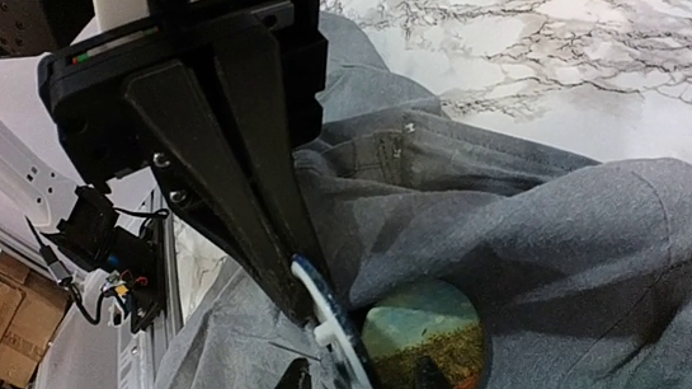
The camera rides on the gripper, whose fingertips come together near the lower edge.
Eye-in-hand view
Is the garment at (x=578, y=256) to the gripper's left or to its right?
right
What's the z-distance of the garment from the camera? Report lengths in cm.
10.7
